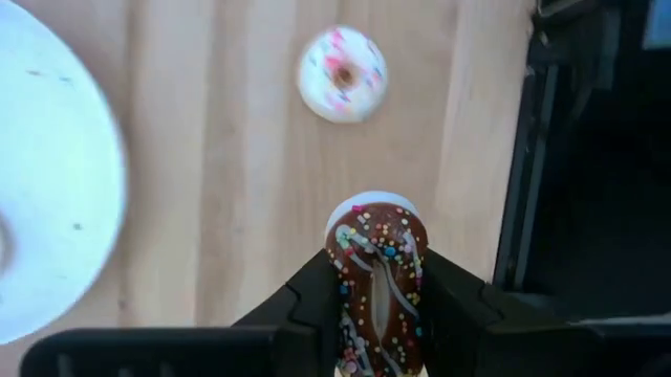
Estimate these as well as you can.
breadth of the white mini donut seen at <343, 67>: 5 cm.
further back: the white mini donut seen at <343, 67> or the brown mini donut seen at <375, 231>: The white mini donut.
